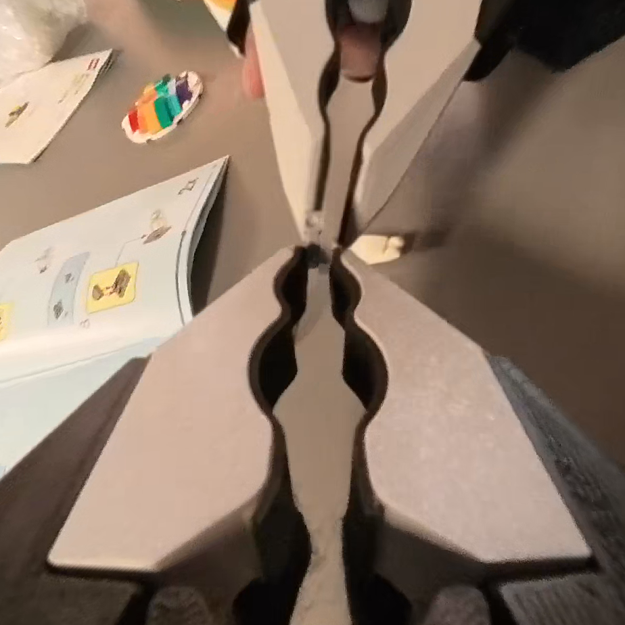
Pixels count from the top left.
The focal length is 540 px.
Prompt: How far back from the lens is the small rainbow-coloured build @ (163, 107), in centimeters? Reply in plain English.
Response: The small rainbow-coloured build @ (163, 107) appears at a camera distance of 36 centimeters.

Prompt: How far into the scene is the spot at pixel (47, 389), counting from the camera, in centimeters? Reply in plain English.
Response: The z-distance from the camera to the spot at pixel (47, 389) is 25 centimeters.

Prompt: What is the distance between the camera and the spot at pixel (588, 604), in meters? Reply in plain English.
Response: From where the picture was taken, the spot at pixel (588, 604) is about 0.06 meters away.

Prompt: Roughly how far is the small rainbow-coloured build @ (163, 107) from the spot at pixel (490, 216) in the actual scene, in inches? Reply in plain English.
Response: The real-world distance between the small rainbow-coloured build @ (163, 107) and the spot at pixel (490, 216) is approximately 10 inches.

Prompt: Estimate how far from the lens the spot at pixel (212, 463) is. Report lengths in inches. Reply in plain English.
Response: Seen from the camera, the spot at pixel (212, 463) lies at a depth of 3 inches.

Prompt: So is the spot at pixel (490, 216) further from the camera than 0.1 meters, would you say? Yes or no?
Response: Yes.

